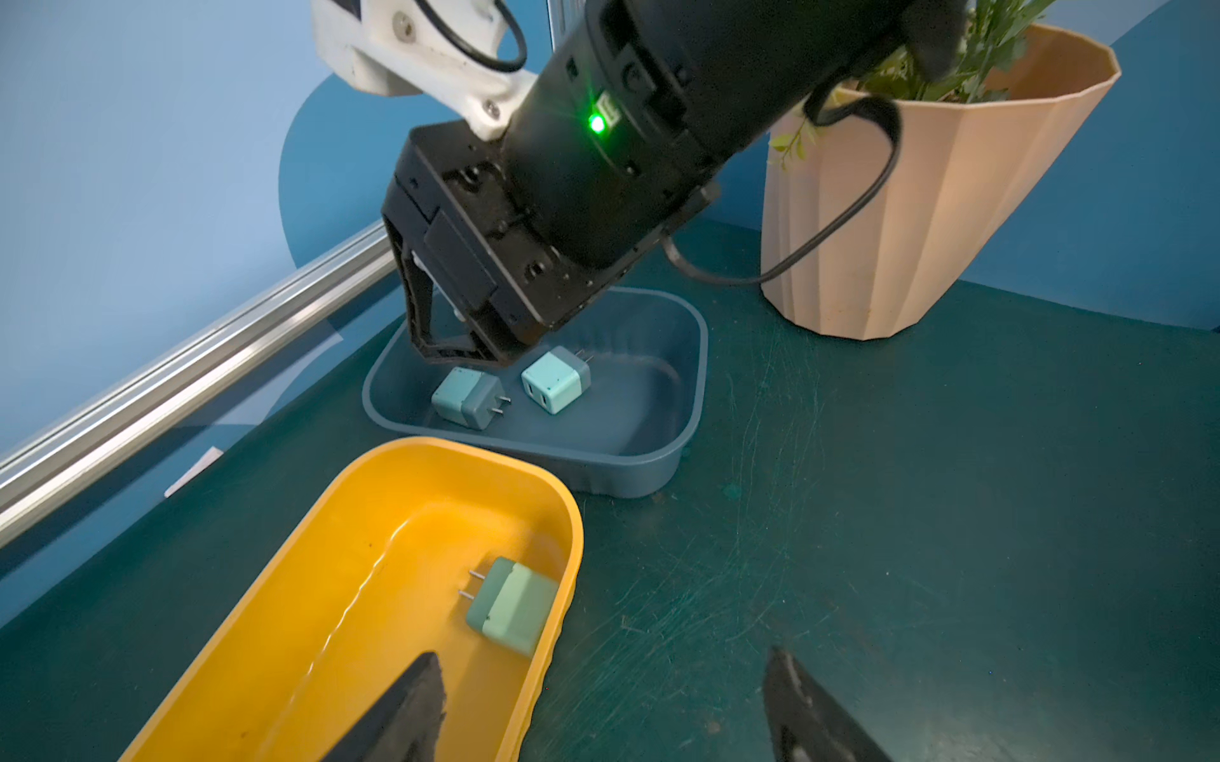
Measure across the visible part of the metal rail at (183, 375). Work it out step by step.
True span ≈ 4.3 cm
Opposite edges: (168, 354), (203, 403)
Span in pixels = √((203 − 168)² + (403 − 354)²) = 60 px
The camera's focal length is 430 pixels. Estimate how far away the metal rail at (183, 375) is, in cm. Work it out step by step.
Depth = focal length × true span / span in pixels = 430 × 4.3 / 60 = 30.8 cm
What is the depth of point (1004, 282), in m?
0.395
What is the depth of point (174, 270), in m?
0.309
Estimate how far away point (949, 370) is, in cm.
34.7
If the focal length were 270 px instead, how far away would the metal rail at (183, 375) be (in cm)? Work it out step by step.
Depth = focal length × true span / span in pixels = 270 × 4.3 / 60 = 19.4 cm
